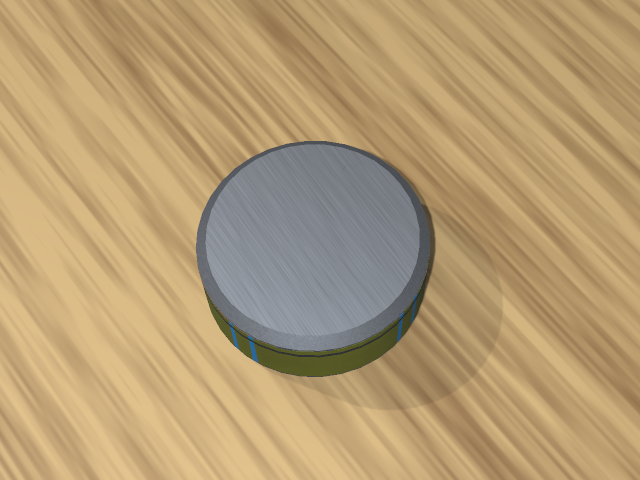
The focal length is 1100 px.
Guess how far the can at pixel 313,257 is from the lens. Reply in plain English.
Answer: It's about 0.390 m away.
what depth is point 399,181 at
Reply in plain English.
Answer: 0.404 m from the camera.
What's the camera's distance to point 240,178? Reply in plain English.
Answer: Maybe 0.406 m.
